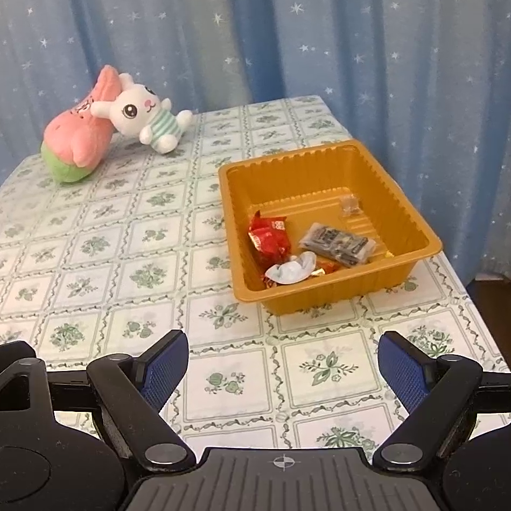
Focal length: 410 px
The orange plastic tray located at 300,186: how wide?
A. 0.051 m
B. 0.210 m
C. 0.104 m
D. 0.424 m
B

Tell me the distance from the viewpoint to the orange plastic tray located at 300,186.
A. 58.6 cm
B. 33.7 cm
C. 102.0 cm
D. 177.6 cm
A

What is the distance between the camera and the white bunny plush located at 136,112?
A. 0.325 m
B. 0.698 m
B

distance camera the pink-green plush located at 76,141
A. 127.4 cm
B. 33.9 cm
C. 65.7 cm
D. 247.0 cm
C

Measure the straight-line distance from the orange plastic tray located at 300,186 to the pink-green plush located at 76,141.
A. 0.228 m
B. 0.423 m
B

